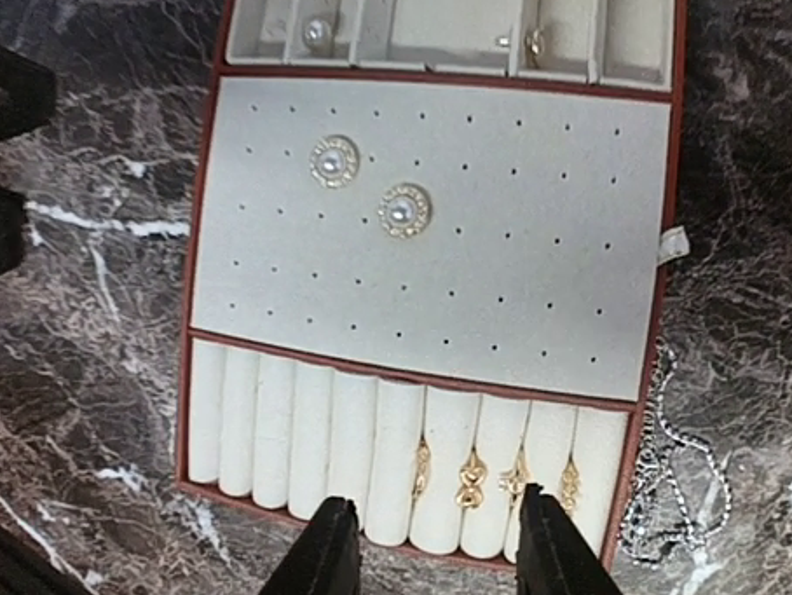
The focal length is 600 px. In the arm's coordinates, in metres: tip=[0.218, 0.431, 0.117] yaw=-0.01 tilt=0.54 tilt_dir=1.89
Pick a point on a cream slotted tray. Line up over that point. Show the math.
Cream slotted tray: pixel (478, 61)
Where the gripper would land: (490, 409)
Offset right in the picture ≈ -0.004 m
Offset up in the picture ≈ 0.109 m
Picture right, in the arm's axes = (cos(yaw), sin(yaw)) = (cos(-0.01), sin(-0.01)) = (1.000, -0.010)
Picture up, in the arm's axes = (-sin(yaw), cos(yaw)) = (0.010, 1.000)
Move = offset right * picture right + offset up * picture up = -0.004 * (1.000, -0.010) + 0.109 * (0.010, 1.000) = (-0.003, 0.109) m
New position = tip + move = (0.218, 0.431) + (-0.003, 0.109) = (0.215, 0.540) m
Length of the move = sqrt((-0.003)^2 + 0.109^2) = 0.109 m
Lined up already (within 0.02 m)? 0.109 >= 0.02, so no
